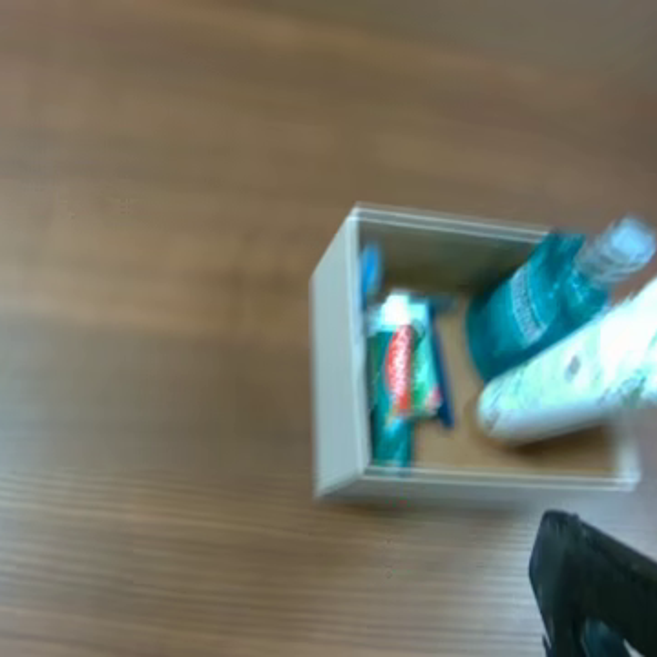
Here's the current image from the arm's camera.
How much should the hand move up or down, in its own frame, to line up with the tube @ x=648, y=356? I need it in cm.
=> Down by 8.4 cm
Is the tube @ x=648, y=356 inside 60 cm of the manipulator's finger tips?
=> Yes
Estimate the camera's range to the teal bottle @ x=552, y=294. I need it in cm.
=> 41.8 cm
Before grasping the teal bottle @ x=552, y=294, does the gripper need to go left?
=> No
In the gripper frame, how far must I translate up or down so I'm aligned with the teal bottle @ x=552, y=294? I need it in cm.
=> Down by 8.9 cm
